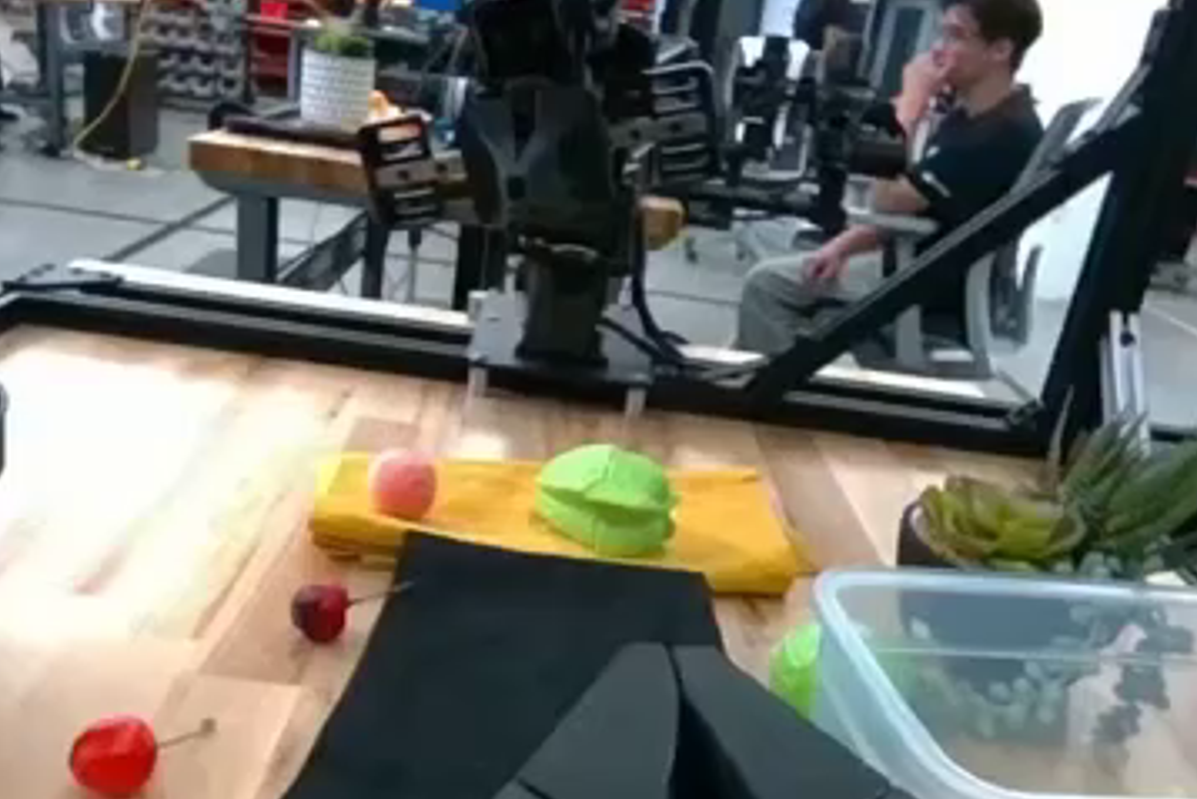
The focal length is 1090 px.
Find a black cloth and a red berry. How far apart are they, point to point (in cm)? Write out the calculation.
Black cloth: pixel (503, 626), depth: about 44.2 cm
Red berry: pixel (118, 743), depth: about 32.5 cm
Gap across the image: about 10.9 cm
Depth gap = 44.2 - 32.5 = 11.7 cm
Total distance = sqrt(gap across the image^2 + depth gap^2) = sqrt(10.9^2 + 11.7^2) = 16.0 cm
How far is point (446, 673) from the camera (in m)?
0.410
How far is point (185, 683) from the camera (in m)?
0.391
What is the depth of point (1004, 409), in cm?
81.5
